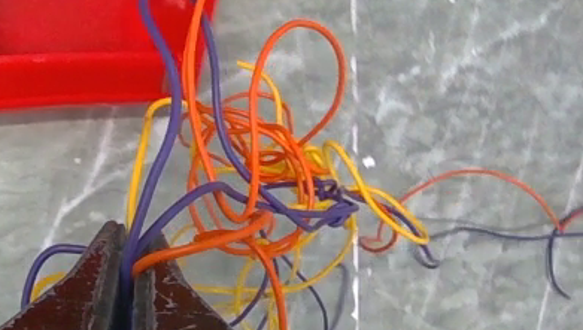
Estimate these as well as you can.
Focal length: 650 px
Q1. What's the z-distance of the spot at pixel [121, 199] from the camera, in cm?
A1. 31.4 cm

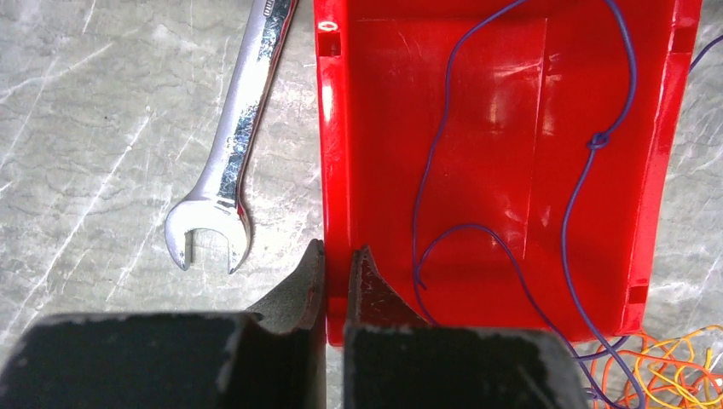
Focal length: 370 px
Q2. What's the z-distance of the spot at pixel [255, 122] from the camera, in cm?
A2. 19.6 cm

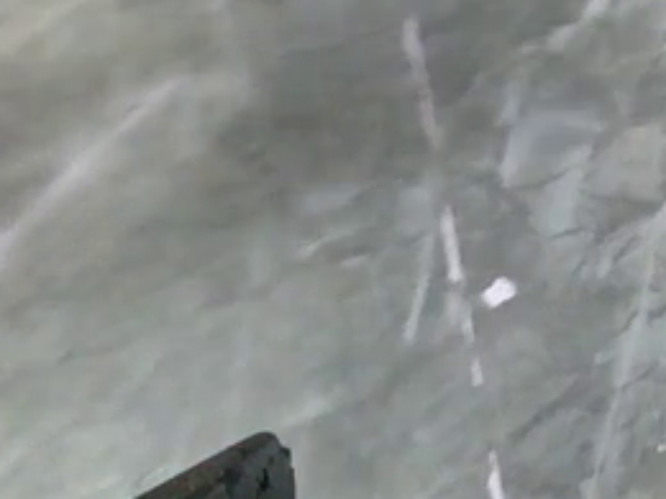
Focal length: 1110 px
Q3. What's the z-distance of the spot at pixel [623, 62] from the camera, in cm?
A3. 24.0 cm

